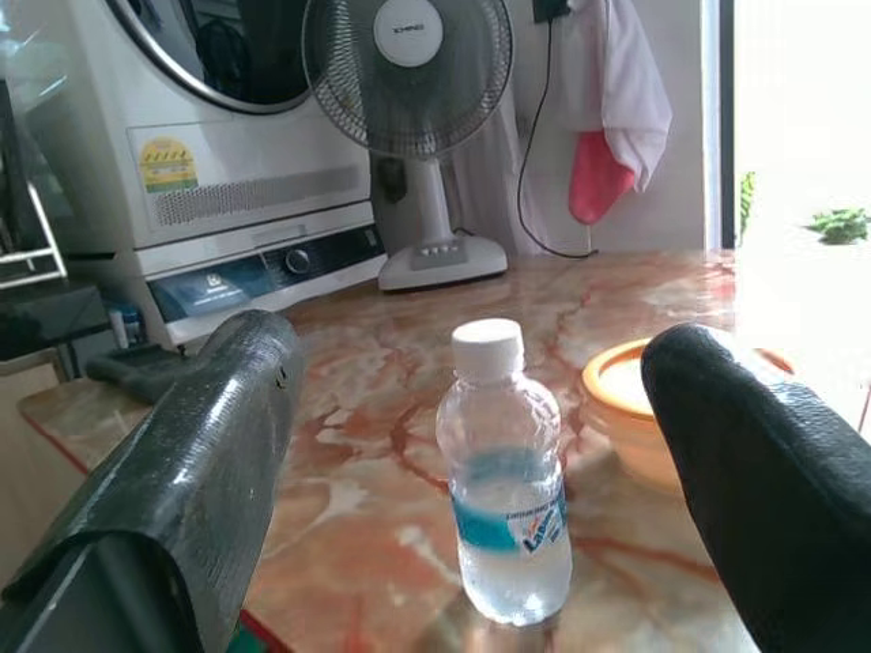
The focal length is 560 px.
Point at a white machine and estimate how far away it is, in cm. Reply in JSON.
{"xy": [203, 151], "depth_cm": 100.1}
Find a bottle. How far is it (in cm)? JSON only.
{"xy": [508, 478], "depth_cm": 22.8}
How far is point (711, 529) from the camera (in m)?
0.081
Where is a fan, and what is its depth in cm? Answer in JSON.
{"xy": [408, 123], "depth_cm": 97.0}
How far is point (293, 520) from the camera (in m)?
0.362
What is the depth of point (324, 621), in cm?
27.4
